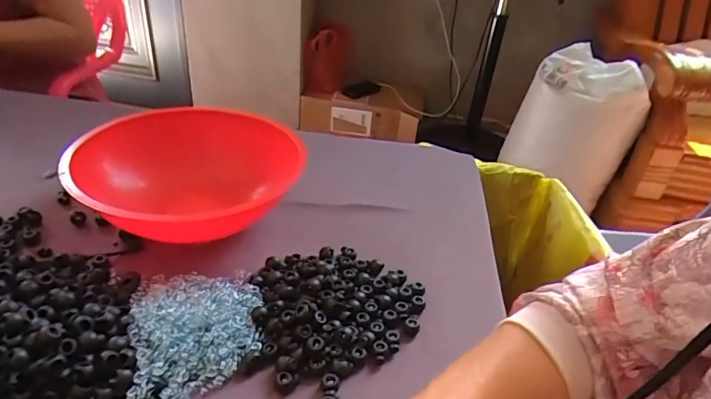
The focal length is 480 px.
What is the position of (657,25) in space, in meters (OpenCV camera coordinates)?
(1.115, -0.642, 1.762)

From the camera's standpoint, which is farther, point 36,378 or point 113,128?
point 113,128

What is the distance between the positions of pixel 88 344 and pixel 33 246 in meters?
0.195

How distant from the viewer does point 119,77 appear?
77.18 inches

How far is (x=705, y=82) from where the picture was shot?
1323mm

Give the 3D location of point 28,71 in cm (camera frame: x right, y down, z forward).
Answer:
(-67.8, -26.4, 98.7)

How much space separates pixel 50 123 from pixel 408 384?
0.688 m

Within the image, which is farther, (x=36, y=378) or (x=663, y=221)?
(x=663, y=221)

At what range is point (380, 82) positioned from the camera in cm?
226.1

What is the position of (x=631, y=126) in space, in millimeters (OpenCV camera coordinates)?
(835, -220, 1442)

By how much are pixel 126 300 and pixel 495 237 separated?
2.215 ft

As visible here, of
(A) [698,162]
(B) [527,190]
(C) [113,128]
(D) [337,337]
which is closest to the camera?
(D) [337,337]

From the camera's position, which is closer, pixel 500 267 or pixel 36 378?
pixel 36 378

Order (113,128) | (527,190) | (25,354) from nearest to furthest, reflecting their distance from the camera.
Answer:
1. (25,354)
2. (113,128)
3. (527,190)

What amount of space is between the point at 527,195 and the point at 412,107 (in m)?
1.039

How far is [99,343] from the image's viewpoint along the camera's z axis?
37.3 cm

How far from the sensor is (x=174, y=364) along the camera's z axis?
1.219ft

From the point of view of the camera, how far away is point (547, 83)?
1.468 meters

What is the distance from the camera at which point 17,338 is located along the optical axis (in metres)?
0.349

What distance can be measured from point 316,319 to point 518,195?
0.584m

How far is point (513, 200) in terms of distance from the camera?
2.908ft

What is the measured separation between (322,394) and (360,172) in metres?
0.544

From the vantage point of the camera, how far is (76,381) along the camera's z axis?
340 mm
